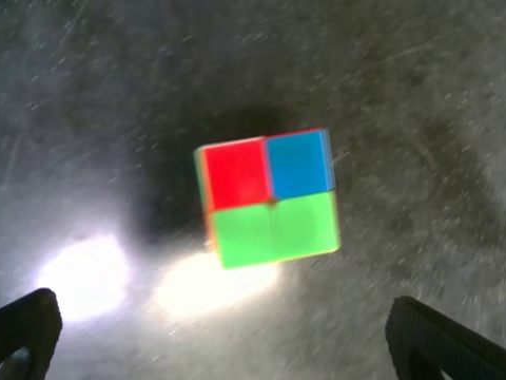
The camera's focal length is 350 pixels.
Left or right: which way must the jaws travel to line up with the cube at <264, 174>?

right

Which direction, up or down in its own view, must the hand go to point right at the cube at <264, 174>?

up

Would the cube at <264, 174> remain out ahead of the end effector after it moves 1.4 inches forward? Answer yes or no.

yes

